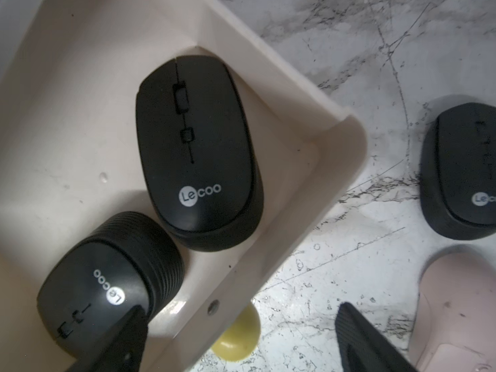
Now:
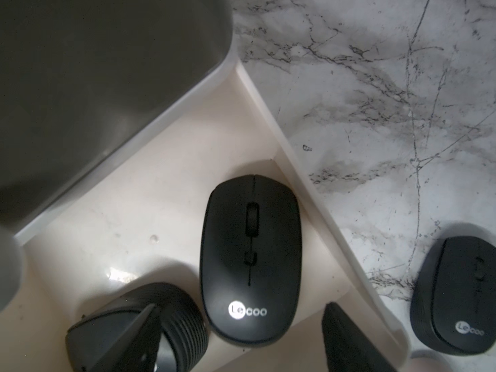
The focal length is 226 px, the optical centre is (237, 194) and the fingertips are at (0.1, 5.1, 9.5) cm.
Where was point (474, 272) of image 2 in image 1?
[477, 136]
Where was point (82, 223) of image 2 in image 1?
[30, 188]
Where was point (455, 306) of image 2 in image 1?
[466, 179]
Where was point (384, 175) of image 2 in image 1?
[356, 73]
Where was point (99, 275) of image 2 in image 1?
[61, 237]
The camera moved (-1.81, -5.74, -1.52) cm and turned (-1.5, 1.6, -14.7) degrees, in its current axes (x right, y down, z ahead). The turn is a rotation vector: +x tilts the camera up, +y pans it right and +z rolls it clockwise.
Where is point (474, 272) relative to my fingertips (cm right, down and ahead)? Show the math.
In image 1: (477, 136)
Lens distortion: small, but non-square pixels can throw off triangulation
Depth by eye ≈ 18.6 cm
Right of the camera ≈ 19.6 cm
Down from the camera ≈ 6.0 cm
Offset = (right, down, depth) − fingertips = (19.6, 6.0, 18.6) − (0.1, 5.1, 9.5) = (19.5, 0.9, 9.1) cm
Is that point where the fingertips would close? no
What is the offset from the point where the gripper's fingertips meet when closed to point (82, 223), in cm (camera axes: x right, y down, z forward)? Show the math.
In image 1: (30, 188)
Lens distortion: small
Without the rotation = (30, 188) rotated by (1.5, -1.6, 14.7) degrees = (27, 127)
Shift in y = 127 − 223 = -96 px
Pixels from centre = 127 − 194 = -67 px
Depth = (focal length × move down − pixels from centre × move ahead) / shift = (226 × (-5.74) − (-67) × (-1.52)) / (-96) = (-1297.24 − 101.84) / (-96) = -1399.08 / (-96) = 14.6 cm
Right of the camera = (x − centre x) × depth / focal length = (82 − 237) × 14.6 / 226 = -10.0 cm
Down from the camera = (y − centre y) × depth / focal length = (223 − 194) × 14.6 / 226 = 1.9 cm
Offset = (right, down, depth) − fingertips = (-10.0, 1.9, 14.6) − (0.1, 5.1, 9.5) = (-10.1, -3.2, 5.1) cm
Is that point where the fingertips would close? no
